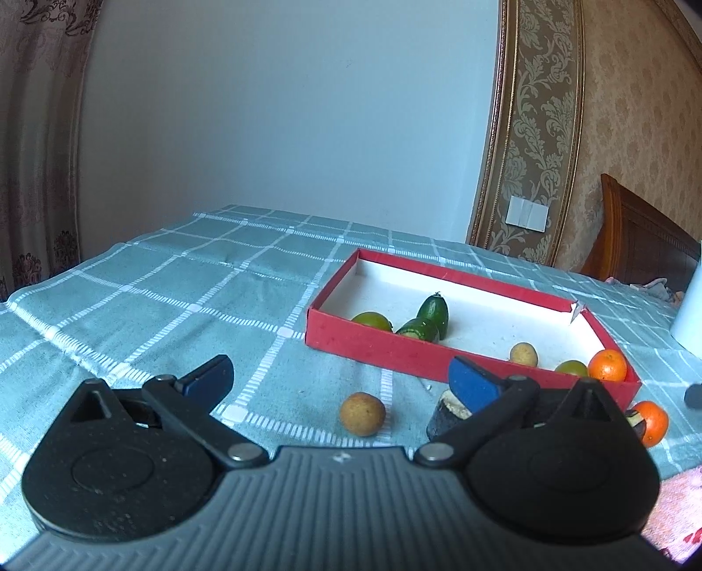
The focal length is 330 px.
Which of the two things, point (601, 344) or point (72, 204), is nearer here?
point (601, 344)

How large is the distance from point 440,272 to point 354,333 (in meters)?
0.202

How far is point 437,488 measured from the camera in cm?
4.9

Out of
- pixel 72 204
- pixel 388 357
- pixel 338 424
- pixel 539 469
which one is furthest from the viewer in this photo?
pixel 72 204

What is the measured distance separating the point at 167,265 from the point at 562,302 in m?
0.504

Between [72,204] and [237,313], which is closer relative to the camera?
[237,313]

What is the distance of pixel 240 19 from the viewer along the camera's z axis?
0.675m

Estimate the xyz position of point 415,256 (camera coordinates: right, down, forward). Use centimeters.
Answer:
(12.6, -3.7, 54.9)

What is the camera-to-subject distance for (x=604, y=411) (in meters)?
0.064

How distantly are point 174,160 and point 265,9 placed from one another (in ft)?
1.685

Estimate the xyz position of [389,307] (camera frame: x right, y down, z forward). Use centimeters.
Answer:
(5.0, 3.0, 33.6)

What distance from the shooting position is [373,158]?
86.0 cm

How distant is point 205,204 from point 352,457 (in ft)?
3.027

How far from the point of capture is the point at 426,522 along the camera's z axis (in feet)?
0.134

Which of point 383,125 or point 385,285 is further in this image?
point 383,125

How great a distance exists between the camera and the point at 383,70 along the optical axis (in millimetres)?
770

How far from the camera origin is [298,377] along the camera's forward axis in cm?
22.1

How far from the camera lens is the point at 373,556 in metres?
0.035

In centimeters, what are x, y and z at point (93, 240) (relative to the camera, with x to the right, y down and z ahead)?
(-79.7, -12.1, 82.5)

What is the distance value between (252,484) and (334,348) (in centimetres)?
19.8

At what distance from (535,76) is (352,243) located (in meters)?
0.846

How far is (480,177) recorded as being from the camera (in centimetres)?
84.1

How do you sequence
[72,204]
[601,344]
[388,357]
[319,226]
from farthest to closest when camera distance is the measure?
1. [72,204]
2. [319,226]
3. [601,344]
4. [388,357]
